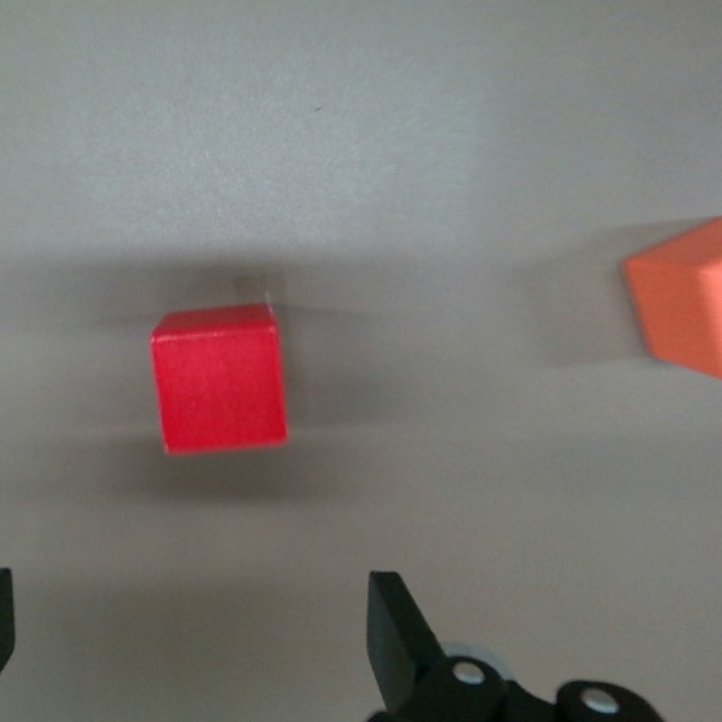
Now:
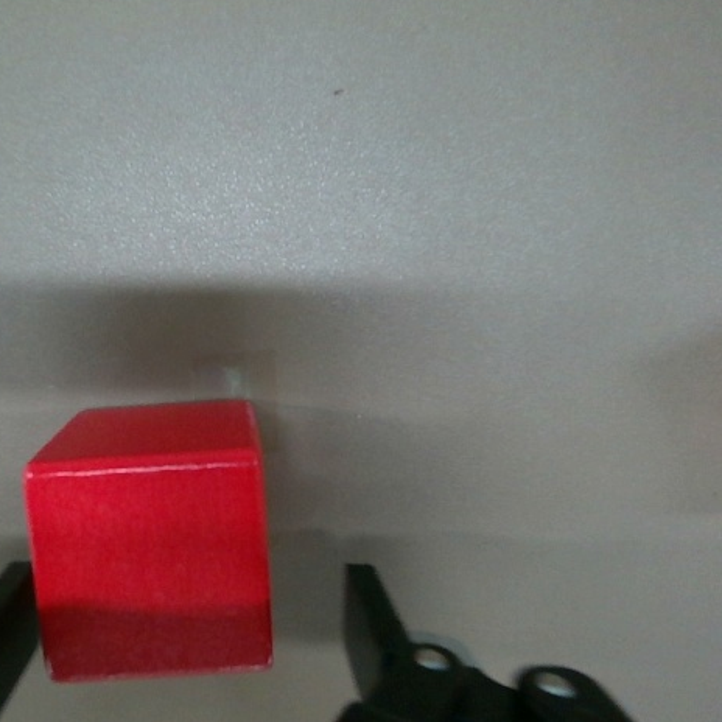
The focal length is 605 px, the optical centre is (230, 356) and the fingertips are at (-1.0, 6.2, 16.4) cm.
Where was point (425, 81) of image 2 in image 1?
[373, 99]
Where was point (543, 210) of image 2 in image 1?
[449, 177]
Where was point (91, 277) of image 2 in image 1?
[170, 231]
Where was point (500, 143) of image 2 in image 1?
[420, 136]
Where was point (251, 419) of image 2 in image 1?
[270, 311]
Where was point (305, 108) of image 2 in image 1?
[298, 120]
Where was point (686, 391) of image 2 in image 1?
[546, 289]
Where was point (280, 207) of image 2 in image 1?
[285, 182]
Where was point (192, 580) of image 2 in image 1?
[241, 392]
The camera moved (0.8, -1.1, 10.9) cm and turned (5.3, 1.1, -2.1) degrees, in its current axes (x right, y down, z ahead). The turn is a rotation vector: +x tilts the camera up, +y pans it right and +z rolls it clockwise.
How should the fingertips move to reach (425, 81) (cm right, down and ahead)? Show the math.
In image 1: (373, 99)
Lens distortion: small
Corrected for the turn = (373, 99) rotated by (-5.3, -1.1, 2.1) degrees = (364, 169)
Disparity in y = 169 − 81 = 88 px
Pixels from centre = 169 − 356 = -187 px
Depth = (focal length × move down − pixels from centre × move ahead) / disparity = (605 × (-1.1) − (-187) × 10.9) / 88 = (-665.5 − (-2038.3)) / 88 = 1372.8 / 88 = 15.6 cm
Right of the camera = (x − centre x) × depth / focal length = (425 − 230) × 15.6 / 605 = 5.0 cm
Down from the camera = (y − centre y) × depth / focal length = (81 − 356) × 15.6 / 605 = -7.1 cm
From the fingertips = (right, down, depth) − fingertips = (5.0, -7.1, 15.6) − (-1.0, 6.2, 16.4) = (6.0, -13.3, -0.8) cm
If I closed now, would that point be between the fingertips? no
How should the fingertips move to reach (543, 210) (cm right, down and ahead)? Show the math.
In image 1: (449, 177)
Lens distortion: small
Corrected for the turn = (449, 177) rotated by (-5.3, -1.1, 2.1) degrees = (437, 245)
Disparity in x = 437 − 543 = -106 px
Pixels from centre = 437 − 230 = 207 px
Depth = (focal length × move right − pixels from centre × move ahead) / disparity = (605 × 0.8 − 207 × 10.9) / (-106) = (484 − 2256.3) / (-106) = -1772.3 / (-106) = 16.7 cm
Right of the camera = (x − centre x) × depth / focal length = (543 − 230) × 16.7 / 605 = 8.6 cm
Down from the camera = (y − centre y) × depth / focal length = (210 − 356) × 16.7 / 605 = -4.0 cm
From the fingertips = (right, down, depth) − fingertips = (8.6, -4.0, 16.7) − (-1.0, 6.2, 16.4) = (9.6, -10.2, 0.3) cm
If I closed now, would that point be between the fingertips? no
